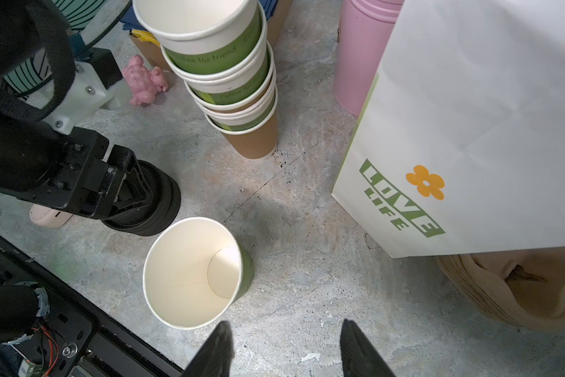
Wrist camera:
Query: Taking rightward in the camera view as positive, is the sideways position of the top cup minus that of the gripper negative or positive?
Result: negative
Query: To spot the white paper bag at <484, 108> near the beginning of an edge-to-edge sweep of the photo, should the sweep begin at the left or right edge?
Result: right
